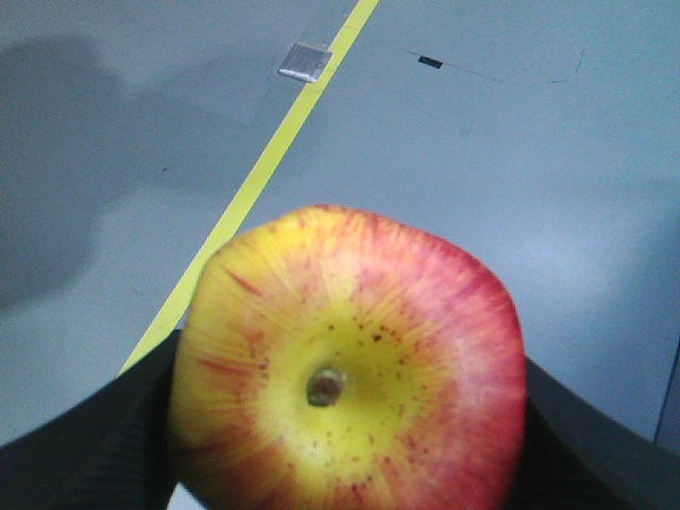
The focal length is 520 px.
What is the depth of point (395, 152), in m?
1.253
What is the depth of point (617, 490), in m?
0.065
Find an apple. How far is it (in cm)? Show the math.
Pixel: (345, 367)
Opposite edges: (176, 358), (523, 358)
Size in pixels = 523 - 176 = 347 px
Physical size ~ 6.0 cm
Distance = focal length * physical size / size in pixels = 520 * 6.0 / 347 = 9.0 cm
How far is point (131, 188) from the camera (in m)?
1.305
